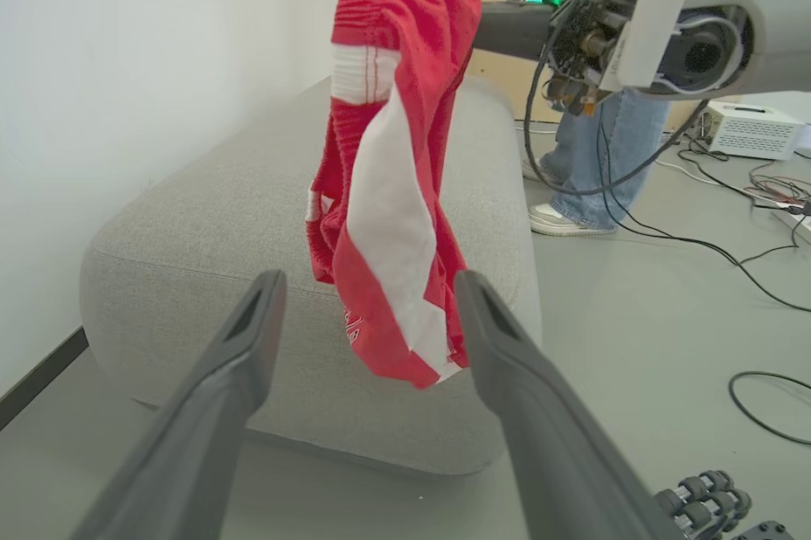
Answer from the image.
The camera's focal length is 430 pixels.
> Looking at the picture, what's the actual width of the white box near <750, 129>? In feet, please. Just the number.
0.7
